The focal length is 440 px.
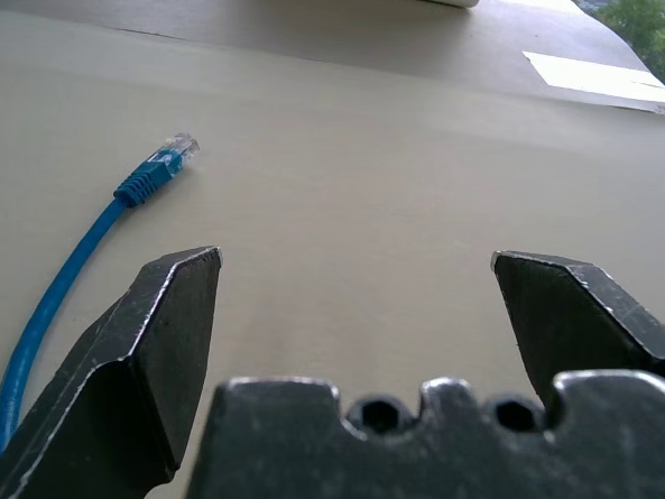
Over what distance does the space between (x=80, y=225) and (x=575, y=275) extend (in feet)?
0.520

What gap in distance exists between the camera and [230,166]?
0.649 feet

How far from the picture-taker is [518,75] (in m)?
0.330

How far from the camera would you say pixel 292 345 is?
0.431 feet

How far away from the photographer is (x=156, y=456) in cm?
6.5

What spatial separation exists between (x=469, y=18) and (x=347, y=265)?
34.6 centimetres

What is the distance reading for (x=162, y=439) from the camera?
2.55 inches

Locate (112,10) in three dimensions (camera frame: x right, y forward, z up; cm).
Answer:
(-15.2, 30.2, 16.6)

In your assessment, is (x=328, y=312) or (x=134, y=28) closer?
(x=328, y=312)

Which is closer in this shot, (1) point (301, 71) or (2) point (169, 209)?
(2) point (169, 209)

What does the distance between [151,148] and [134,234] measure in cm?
5.6

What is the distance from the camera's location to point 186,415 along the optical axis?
7.3 centimetres

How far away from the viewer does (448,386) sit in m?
0.058

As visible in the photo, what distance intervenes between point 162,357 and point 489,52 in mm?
369

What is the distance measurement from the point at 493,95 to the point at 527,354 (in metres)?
0.252

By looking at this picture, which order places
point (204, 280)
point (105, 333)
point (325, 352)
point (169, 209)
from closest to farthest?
1. point (105, 333)
2. point (204, 280)
3. point (325, 352)
4. point (169, 209)

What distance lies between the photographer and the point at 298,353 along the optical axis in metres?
0.130

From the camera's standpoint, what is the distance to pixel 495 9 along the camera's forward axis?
43.6 centimetres

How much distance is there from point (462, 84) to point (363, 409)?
292 millimetres

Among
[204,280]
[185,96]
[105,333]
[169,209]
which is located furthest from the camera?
[185,96]

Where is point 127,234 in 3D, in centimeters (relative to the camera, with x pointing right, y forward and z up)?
(-7.5, 15.9, 0.5)

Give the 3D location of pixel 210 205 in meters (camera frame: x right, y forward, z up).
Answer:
(-0.049, 0.177, 0.018)

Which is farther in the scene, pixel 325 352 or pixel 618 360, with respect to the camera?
pixel 325 352
